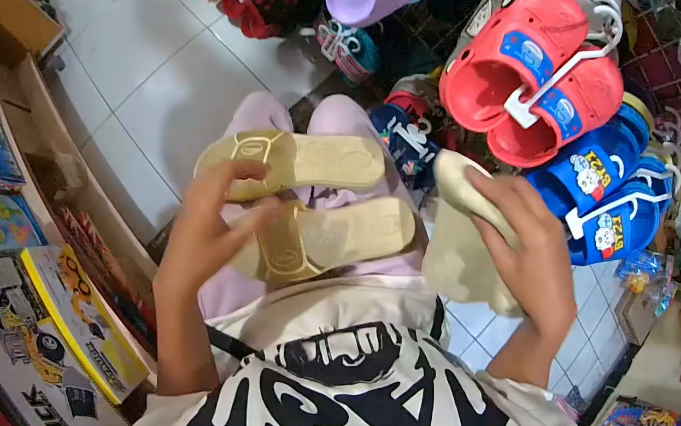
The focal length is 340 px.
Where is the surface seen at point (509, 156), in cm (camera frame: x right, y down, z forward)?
(20.0, -6.5, 35.7)

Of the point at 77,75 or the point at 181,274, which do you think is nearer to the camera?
the point at 181,274

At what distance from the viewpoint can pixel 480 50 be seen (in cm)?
27.3

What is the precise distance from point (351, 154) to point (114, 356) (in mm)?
434

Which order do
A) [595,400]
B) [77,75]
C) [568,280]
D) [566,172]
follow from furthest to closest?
[595,400]
[77,75]
[566,172]
[568,280]

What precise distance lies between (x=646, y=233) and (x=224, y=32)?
115.1cm

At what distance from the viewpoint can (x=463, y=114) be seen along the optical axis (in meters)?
0.33

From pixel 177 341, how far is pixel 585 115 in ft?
1.51

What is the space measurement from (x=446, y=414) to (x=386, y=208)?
271 mm

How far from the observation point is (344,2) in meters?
0.36

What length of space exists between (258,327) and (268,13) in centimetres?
65.7

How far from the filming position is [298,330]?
35.9cm

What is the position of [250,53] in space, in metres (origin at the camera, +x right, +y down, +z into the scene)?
(-0.275, -0.491, 0.929)

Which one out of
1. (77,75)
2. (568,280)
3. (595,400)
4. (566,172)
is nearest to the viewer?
(568,280)

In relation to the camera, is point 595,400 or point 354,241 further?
point 595,400

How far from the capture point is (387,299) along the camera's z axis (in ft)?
1.35

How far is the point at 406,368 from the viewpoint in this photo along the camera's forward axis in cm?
25.3

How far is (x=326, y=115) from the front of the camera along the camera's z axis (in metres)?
0.48

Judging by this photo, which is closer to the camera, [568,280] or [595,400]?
[568,280]

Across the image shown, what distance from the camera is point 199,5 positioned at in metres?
0.89

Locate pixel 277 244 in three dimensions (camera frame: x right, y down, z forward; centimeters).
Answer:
(-7.0, 3.5, 36.9)

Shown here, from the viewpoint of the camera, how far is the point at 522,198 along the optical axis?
0.24 m

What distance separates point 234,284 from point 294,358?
14.2 centimetres
